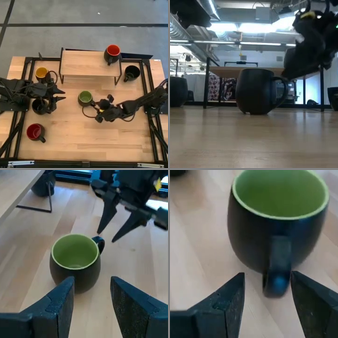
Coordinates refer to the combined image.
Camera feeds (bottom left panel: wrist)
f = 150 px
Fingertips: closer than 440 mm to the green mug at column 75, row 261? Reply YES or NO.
YES

